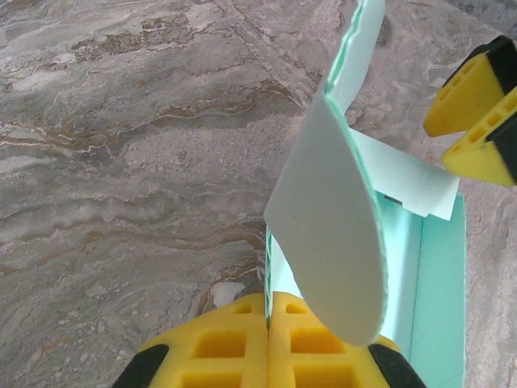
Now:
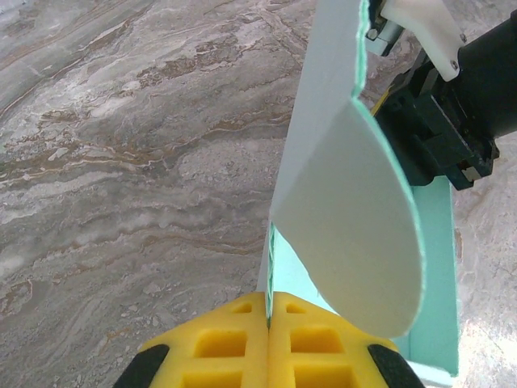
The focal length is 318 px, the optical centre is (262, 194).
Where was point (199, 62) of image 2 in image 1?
[145, 40]
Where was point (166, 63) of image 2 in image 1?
[107, 37]
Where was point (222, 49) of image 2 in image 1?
[171, 29]
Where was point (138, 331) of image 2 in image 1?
[80, 340]
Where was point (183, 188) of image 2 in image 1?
[131, 178]
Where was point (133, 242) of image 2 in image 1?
[72, 239]
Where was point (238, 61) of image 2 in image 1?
[189, 43]
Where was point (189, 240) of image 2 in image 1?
[138, 235]
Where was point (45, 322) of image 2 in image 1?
out of view
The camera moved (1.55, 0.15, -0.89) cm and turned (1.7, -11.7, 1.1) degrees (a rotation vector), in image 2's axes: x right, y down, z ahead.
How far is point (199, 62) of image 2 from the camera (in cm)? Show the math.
In image 1: (145, 40)
Lens distortion: small
With the camera's turn undone = (145, 40) rotated by (-1.7, 11.7, -1.1) degrees = (213, 61)
Shift in x = 213 - 199 = 14 px
Pixels from centre = 213 - 262 = -49 px
Depth = (focal length · move right - pixels from centre · move ahead) / shift = (318 · 1.55 - (-49) · (-0.89)) / 14 = (492.9 - 43.61) / 14 = 449.29 / 14 = 32.1 cm
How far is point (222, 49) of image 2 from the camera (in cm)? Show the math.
In image 1: (171, 29)
Lens distortion: small
With the camera's turn undone = (171, 29) rotated by (-1.7, 11.7, -1.1) degrees = (236, 48)
Shift in x = 236 - 222 = 14 px
Pixels from centre = 236 - 262 = -26 px
Depth = (focal length · move right - pixels from centre · move ahead) / shift = (318 · 1.55 - (-26) · (-0.89)) / 14 = (492.9 - 23.14) / 14 = 469.76 / 14 = 33.6 cm
